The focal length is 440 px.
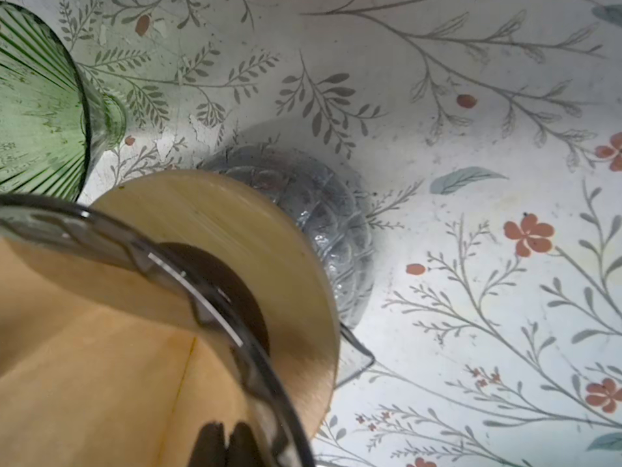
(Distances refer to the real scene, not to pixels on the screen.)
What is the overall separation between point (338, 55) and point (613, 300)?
0.527ft

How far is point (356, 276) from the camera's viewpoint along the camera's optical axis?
0.694 ft

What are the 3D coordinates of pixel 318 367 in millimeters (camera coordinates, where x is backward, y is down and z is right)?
(-135, 36, 1)

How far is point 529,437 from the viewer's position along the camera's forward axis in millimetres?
248

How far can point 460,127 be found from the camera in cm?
21.6

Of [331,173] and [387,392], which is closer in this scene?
[331,173]

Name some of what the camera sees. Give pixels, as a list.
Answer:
- grey glass mug [329,222]

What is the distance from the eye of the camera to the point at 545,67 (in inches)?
8.11

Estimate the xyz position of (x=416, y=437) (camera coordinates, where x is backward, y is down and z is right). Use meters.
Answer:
(-0.258, 0.101, 0.053)

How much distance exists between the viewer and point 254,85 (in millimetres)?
222

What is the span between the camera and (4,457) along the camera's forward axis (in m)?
0.11

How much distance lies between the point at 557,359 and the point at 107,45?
0.28m

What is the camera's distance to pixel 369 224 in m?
0.23

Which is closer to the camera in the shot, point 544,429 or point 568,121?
point 568,121

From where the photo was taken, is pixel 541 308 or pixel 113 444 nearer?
pixel 113 444

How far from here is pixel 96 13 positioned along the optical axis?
222mm

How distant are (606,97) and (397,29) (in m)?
0.09

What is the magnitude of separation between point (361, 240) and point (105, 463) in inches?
5.43
